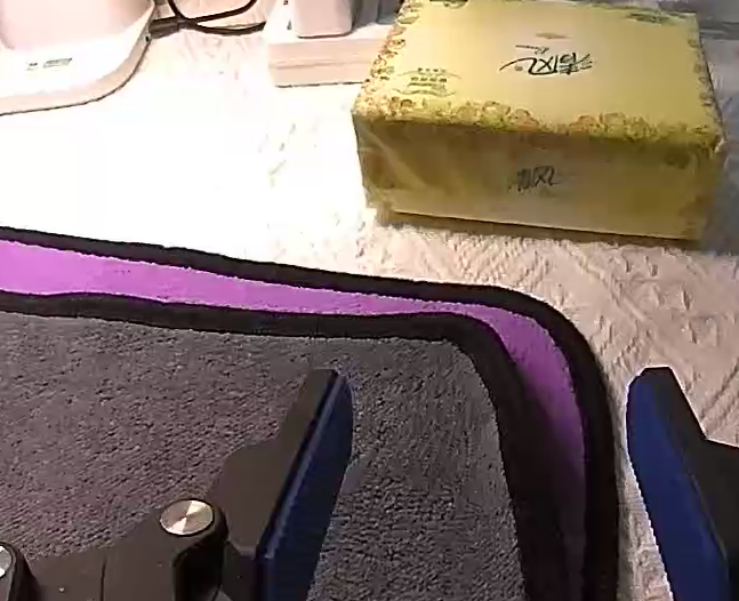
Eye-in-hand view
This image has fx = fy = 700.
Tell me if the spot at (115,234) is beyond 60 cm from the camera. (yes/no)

No

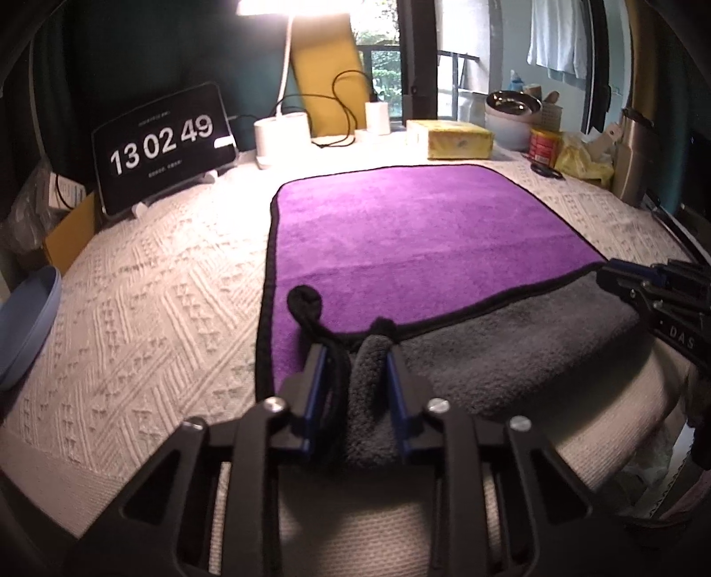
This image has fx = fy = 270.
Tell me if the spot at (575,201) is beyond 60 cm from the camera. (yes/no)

No

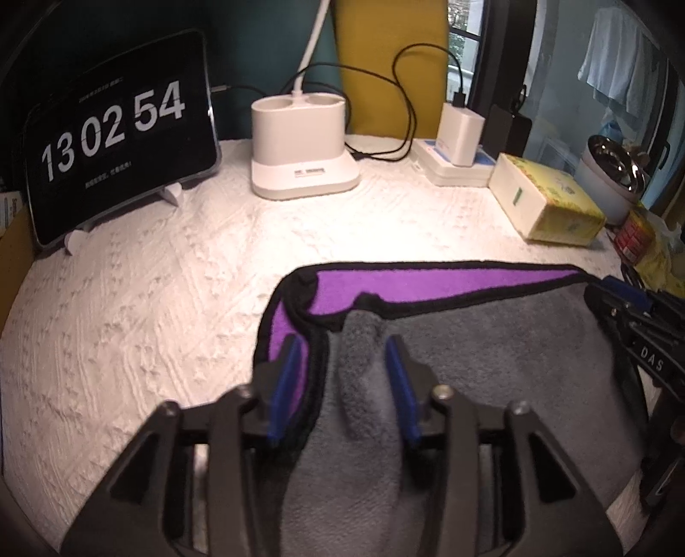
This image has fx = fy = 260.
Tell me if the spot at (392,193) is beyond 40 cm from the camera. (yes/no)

No

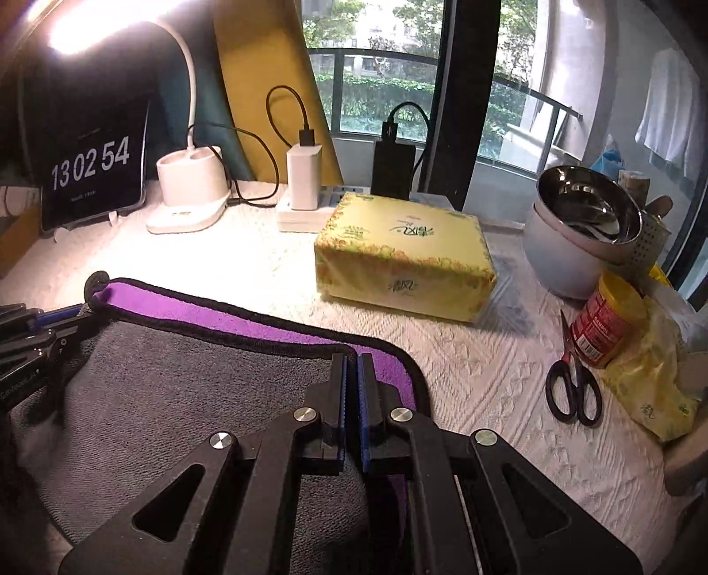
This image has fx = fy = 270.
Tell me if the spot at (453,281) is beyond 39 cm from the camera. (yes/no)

No

